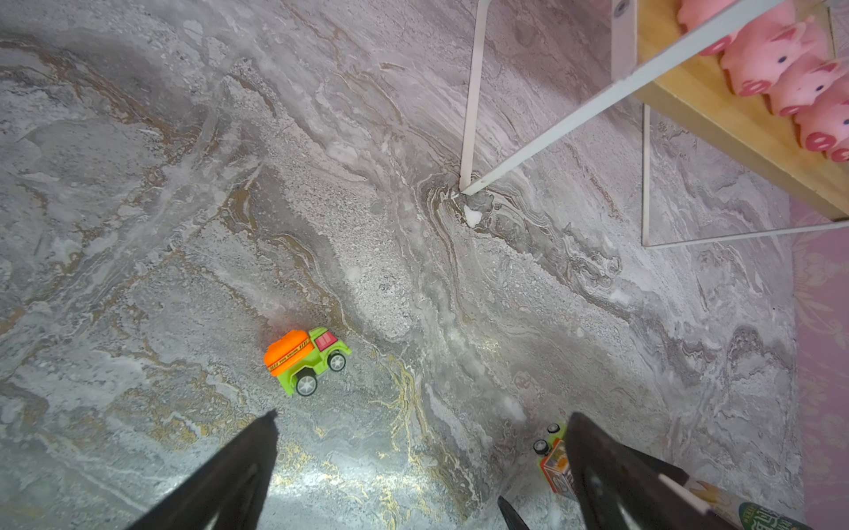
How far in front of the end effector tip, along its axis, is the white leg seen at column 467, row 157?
roughly 24.2 centimetres
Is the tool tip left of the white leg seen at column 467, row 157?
yes
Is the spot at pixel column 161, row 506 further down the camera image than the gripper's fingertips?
yes
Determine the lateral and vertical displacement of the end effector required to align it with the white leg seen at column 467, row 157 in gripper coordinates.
4.5 centimetres to the right, then 4.1 centimetres up
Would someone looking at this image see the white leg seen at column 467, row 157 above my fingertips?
yes
